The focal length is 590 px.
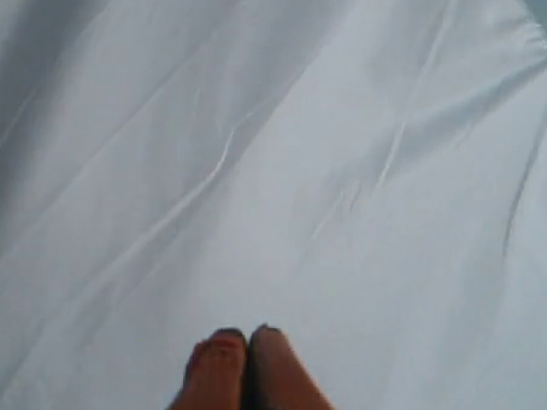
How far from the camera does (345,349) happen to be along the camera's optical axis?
83.1 centimetres

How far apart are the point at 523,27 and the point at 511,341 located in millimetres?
472

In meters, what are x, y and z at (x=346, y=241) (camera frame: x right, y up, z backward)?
(0.101, -0.051, -0.829)

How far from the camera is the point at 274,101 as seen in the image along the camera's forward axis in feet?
2.59

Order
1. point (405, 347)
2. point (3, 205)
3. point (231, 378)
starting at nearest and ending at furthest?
point (231, 378) → point (3, 205) → point (405, 347)

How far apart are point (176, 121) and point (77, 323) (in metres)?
0.28

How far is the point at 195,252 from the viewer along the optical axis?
75.9 cm

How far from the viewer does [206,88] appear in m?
0.77

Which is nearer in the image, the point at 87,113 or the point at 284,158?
the point at 87,113

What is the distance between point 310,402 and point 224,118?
27.75 inches

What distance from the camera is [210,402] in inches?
3.36

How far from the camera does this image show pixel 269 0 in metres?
0.79

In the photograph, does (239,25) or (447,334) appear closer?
(239,25)

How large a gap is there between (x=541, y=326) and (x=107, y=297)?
65.4cm

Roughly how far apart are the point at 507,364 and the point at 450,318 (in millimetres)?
124

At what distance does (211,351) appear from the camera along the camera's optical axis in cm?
10.2

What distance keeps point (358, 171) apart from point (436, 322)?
0.25 metres

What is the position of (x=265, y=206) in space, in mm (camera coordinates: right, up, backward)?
(-11, -2, -789)

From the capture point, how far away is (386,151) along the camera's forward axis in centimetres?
85.3

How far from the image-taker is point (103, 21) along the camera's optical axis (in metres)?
0.72

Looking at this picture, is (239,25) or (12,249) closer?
(12,249)

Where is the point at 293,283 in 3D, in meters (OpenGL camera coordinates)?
(0.027, -0.107, -0.803)

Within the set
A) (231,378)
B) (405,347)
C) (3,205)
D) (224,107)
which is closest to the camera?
(231,378)
